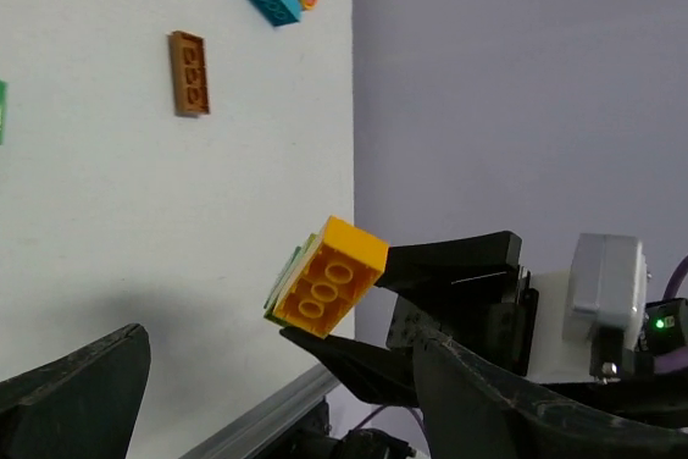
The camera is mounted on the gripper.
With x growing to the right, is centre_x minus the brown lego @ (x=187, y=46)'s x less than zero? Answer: no
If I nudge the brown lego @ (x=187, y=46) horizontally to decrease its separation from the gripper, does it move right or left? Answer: right
